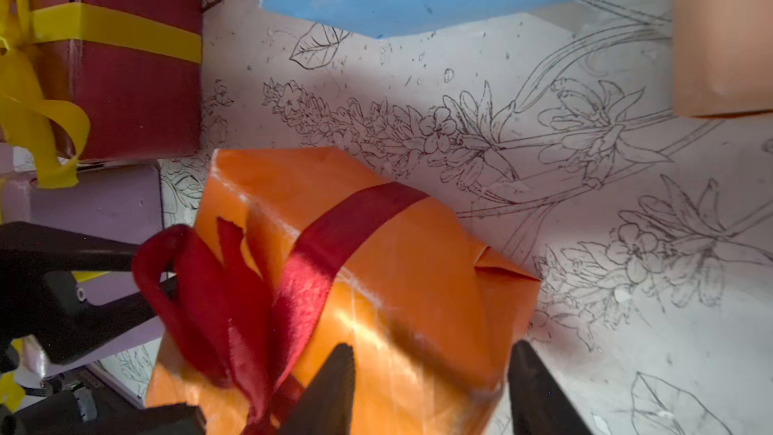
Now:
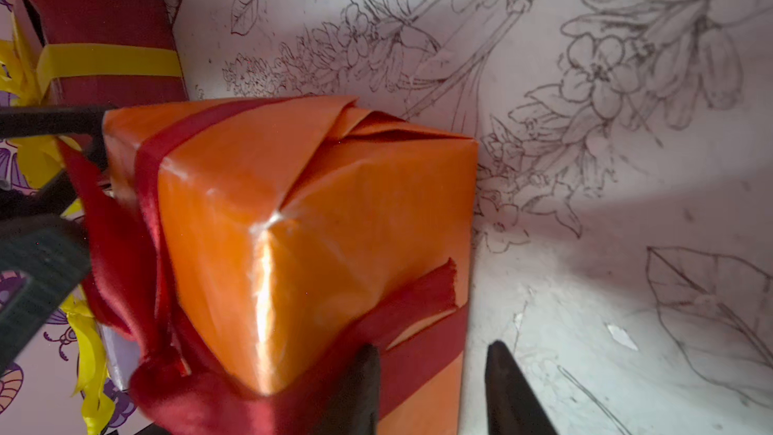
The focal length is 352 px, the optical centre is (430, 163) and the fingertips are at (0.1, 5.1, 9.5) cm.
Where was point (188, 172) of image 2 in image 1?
[381, 300]
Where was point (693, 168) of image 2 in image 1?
[679, 333]
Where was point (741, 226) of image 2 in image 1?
[699, 376]
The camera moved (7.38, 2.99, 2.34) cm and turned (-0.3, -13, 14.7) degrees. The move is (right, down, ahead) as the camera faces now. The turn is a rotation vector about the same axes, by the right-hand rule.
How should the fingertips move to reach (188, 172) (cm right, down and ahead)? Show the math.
In image 1: (381, 300)
Lens distortion: small
Corrected for the turn = (381, 300) rotated by (0.3, 13, -14.7) degrees = (497, 296)
Parallax in x = 497 - 188 = 309 px
Pixels from centre = 497 - 430 = 67 px
Depth = (focal length × move right - pixels from centre × move ahead) / parallax = (352 × 7.38 - 67 × 2.34) / 309 = (2597.76 - 156.78) / 309 = 2440.98 / 309 = 7.9 cm
Right of the camera = (x - centre x) × depth / focal length = (188 - 430) × 7.9 / 352 = -5.4 cm
Down from the camera = (y - centre y) × depth / focal length = (172 - 163) × 7.9 / 352 = 0.2 cm
From the fingertips = (right, down, depth) - fingertips = (-5.4, 0.2, 7.9) - (0.1, 5.1, 9.5) = (-5.5, -4.9, -1.6) cm
Between the fingers? no
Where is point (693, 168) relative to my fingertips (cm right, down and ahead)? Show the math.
In image 1: (679, 333)
Lens distortion: small
Corrected for the turn = (679, 333) rotated by (0.3, 13, -14.7) degrees = (871, 275)
Parallax in x = 871 - 693 = 178 px
Pixels from centre = 871 - 430 = 441 px
Depth = (focal length × move right - pixels from centre × move ahead) / parallax = (352 × 7.38 - 441 × 2.34) / 178 = (2597.76 - 1031.94) / 178 = 1565.82 / 178 = 8.8 cm
Right of the camera = (x - centre x) × depth / focal length = (693 - 430) × 8.8 / 352 = 6.6 cm
Down from the camera = (y - centre y) × depth / focal length = (168 - 163) × 8.8 / 352 = 0.1 cm
From the fingertips = (right, down, depth) - fingertips = (6.6, 0.1, 8.8) - (0.1, 5.1, 9.5) = (6.5, -5.0, -0.7) cm
Between the fingers? no
